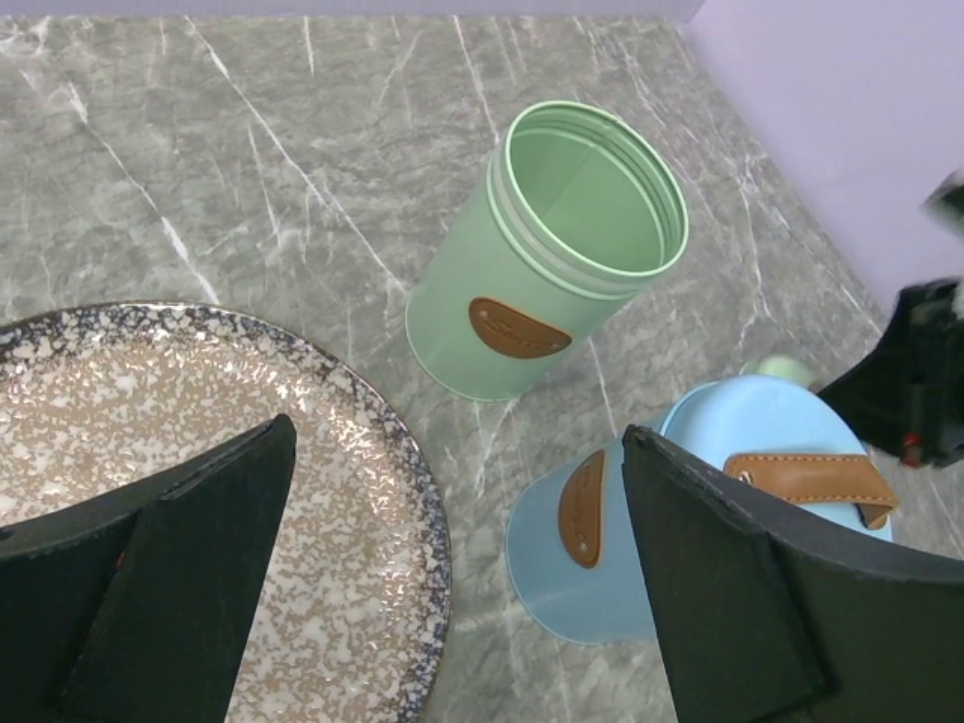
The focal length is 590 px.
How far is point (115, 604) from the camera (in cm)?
7.8
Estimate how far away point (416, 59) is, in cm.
50.6
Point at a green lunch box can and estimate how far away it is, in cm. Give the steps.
Position in the image: (574, 219)
Edge pixels: (422, 364), (644, 141)
Size in pixels = sqrt((644 - 422)^2 + (364 - 141)^2) = 315 px
Real size ≈ 18.3 cm
Distance from the camera = focal length * real size / size in pixels = 590 * 18.3 / 315 = 34.3 cm
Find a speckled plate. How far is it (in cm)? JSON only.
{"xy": [118, 390], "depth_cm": 29.6}
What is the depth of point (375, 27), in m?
0.501
